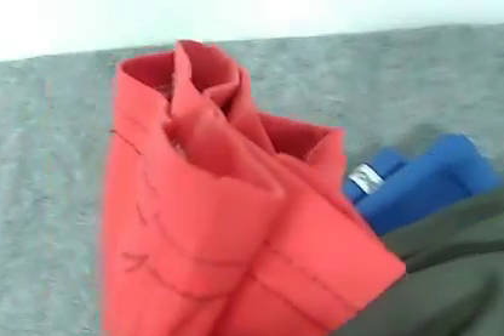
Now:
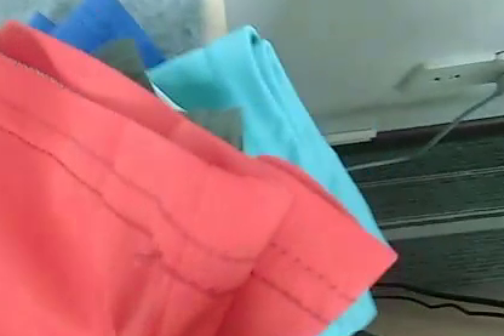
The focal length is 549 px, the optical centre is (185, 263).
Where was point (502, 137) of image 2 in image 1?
out of view
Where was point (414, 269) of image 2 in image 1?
out of view
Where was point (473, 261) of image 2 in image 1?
out of view
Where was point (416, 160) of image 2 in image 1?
out of view
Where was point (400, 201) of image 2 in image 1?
out of view
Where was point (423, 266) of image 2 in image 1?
out of view
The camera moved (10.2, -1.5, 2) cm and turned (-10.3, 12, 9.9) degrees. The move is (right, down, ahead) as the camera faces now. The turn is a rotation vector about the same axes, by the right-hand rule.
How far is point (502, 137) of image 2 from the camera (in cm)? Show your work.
In image 1: out of view, so can't triangulate
Depth by eye: about 109.9 cm
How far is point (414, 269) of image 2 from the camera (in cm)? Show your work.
In image 1: out of view, so can't triangulate
Depth by eye: about 112.9 cm
